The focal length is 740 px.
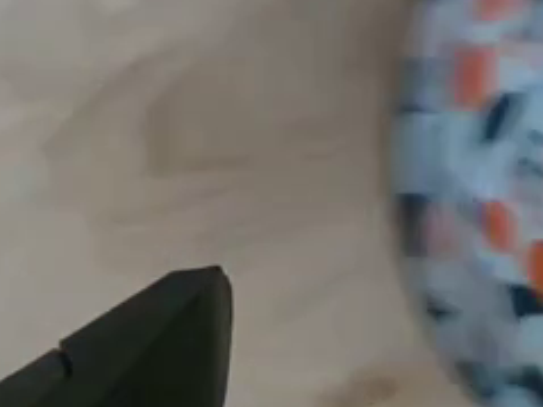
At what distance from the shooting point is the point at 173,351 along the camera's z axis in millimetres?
83

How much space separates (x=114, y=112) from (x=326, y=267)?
0.206 ft

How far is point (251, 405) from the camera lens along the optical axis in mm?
194

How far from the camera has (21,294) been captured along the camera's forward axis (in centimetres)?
18.2

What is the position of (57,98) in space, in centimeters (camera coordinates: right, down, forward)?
(-4.8, -2.4, 16.9)

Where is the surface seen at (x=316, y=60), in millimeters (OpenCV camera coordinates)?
(11, -33, 169)

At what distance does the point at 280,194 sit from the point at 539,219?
0.242ft

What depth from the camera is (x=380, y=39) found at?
0.550ft

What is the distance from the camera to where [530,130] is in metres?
0.116

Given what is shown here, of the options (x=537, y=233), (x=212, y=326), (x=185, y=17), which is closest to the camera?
(x=212, y=326)

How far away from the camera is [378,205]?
7.08 inches

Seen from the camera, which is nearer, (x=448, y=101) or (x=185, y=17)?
(x=448, y=101)

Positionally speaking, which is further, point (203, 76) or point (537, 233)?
point (203, 76)

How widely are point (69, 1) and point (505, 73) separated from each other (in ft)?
0.319

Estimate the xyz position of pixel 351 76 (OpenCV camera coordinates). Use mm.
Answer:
(19, -30, 170)

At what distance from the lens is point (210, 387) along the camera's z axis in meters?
0.097

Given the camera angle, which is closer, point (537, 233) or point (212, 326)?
point (212, 326)

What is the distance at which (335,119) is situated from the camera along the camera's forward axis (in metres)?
0.173

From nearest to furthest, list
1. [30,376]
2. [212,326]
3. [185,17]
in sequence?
[30,376] → [212,326] → [185,17]

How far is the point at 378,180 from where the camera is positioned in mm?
178
